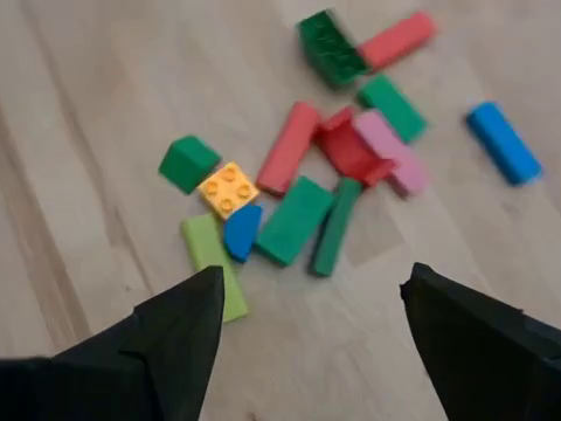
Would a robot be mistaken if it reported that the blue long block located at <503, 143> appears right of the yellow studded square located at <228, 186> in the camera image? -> no
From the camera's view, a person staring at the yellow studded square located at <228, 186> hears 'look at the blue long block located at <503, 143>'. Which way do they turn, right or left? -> right
